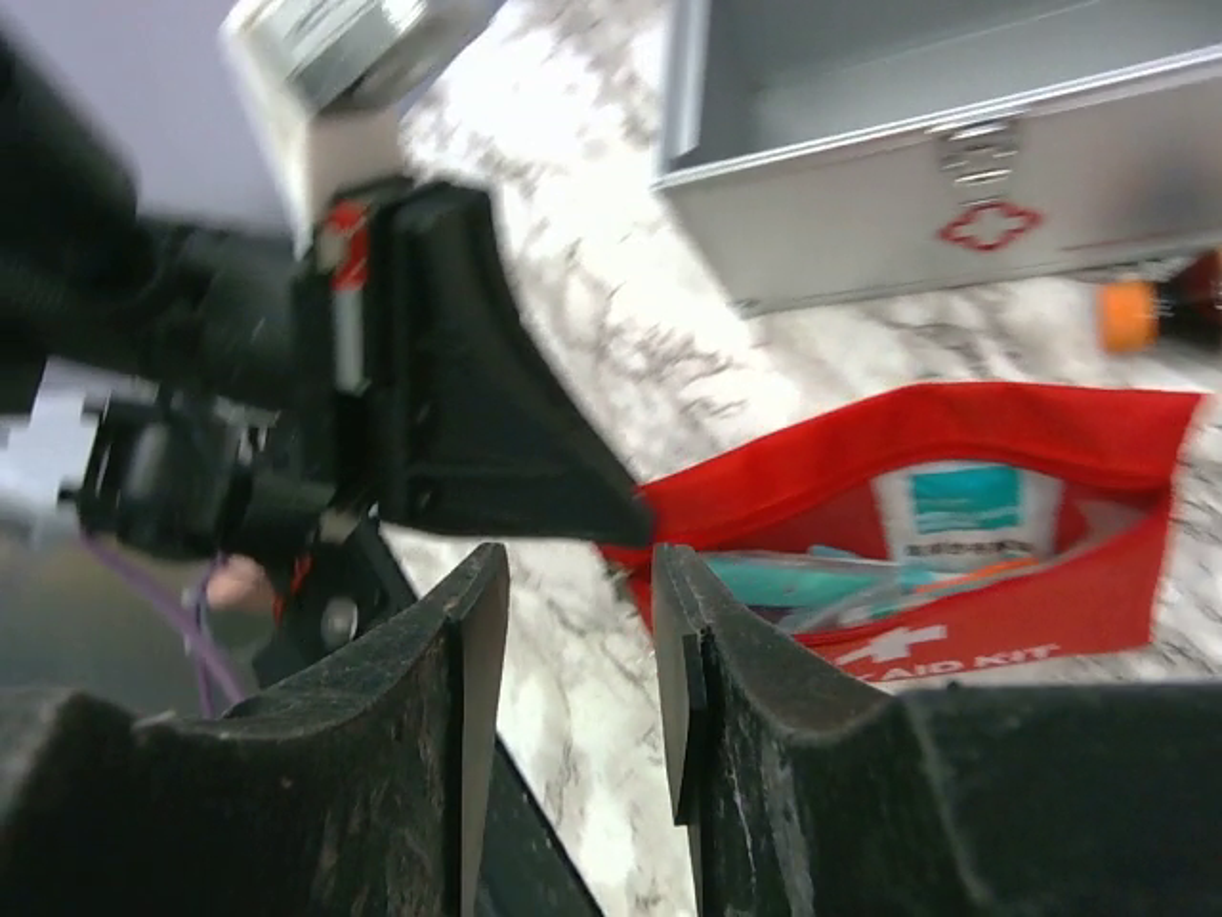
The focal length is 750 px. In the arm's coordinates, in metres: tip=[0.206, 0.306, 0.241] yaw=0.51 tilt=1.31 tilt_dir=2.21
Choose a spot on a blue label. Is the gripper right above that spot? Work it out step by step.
Blue label: at (965, 497)
Where the gripper would land: (822, 677)
Offset right in the picture ≈ 0.072 m
Offset up in the picture ≈ 0.037 m
Picture right, in the arm's axes = (cos(yaw), sin(yaw)) = (cos(0.51), sin(0.51)) = (0.873, 0.488)
Picture up, in the arm's axes = (-sin(yaw), cos(yaw)) = (-0.488, 0.873)
Move = offset right × picture right + offset up × picture up = 0.072 × (0.873, 0.488) + 0.037 × (-0.488, 0.873) = (0.045, 0.067) m
Goal = tip + move = (0.206, 0.306) + (0.045, 0.067) = (0.251, 0.373) m
Distance to move = √(0.045² + 0.067²) = 0.081 m
Lined up (within 0.02 m)? 0.081 ≥ 0.02, so no
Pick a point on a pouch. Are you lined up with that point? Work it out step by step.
Pouch: at (1093, 449)
Where the gripper would land: (822, 677)
Offset right in the picture ≈ 0.108 m
Offset up in the picture ≈ 0.043 m
Picture right, in the arm's axes = (cos(yaw), sin(yaw)) = (cos(0.51), sin(0.51)) = (0.873, 0.488)
Picture up, in the arm's axes = (-sin(yaw), cos(yaw)) = (-0.488, 0.873)
Move = offset right × picture right + offset up × picture up = 0.108 × (0.873, 0.488) + 0.043 × (-0.488, 0.873) = (0.073, 0.090) m
Goal = tip + move = (0.206, 0.306) + (0.073, 0.090) = (0.279, 0.396) m
Distance to move = √(0.073² + 0.090²) = 0.116 m
Lined up (within 0.02 m)? 0.116 ≥ 0.02, so no
